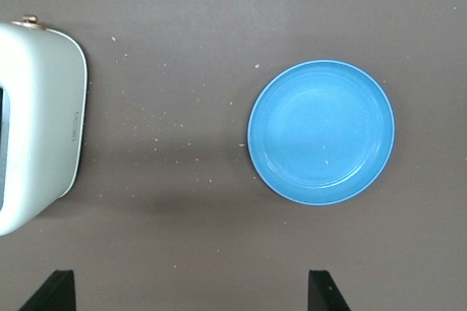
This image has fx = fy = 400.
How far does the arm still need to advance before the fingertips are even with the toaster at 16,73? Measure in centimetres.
Around 22.1 cm.
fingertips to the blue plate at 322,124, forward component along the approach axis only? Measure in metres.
Around 0.385 m.
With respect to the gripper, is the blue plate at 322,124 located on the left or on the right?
Right.
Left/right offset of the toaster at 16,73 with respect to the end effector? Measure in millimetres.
Left 183 mm.
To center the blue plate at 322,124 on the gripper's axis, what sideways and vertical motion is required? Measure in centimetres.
Right 15.3 cm, up 3.6 cm.
